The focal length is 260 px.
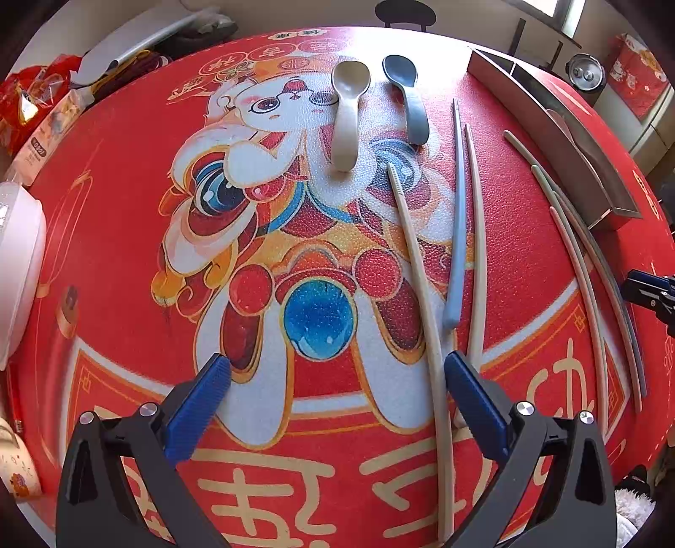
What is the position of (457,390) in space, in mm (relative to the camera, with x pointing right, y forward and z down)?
(52, 94, 46)

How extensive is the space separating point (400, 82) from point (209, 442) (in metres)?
0.30

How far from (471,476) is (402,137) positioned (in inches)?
8.71

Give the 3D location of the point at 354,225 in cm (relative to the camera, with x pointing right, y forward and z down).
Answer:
(1.0, 14.0, -3.0)

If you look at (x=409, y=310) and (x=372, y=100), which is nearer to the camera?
(x=409, y=310)

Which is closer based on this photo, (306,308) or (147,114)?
(306,308)

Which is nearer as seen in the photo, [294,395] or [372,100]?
[294,395]

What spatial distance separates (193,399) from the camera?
0.252 ft

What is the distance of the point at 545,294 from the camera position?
124 millimetres

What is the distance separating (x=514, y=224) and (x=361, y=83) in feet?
0.56

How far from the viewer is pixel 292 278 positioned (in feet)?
0.42

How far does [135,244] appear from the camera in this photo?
13.9 centimetres

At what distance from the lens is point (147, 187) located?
159 mm

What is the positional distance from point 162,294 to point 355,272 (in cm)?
11.1

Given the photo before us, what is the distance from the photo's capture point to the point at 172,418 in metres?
0.06

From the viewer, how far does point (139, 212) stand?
15.0 centimetres

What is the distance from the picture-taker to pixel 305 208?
14.5 cm

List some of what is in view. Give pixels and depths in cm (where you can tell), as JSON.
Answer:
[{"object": "beige spoon", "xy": [346, 114], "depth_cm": 15.0}, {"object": "blue-grey spoon", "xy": [415, 112], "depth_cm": 15.7}, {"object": "blue chopstick", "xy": [457, 219], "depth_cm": 13.7}, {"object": "red tabletop", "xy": [105, 261]}]
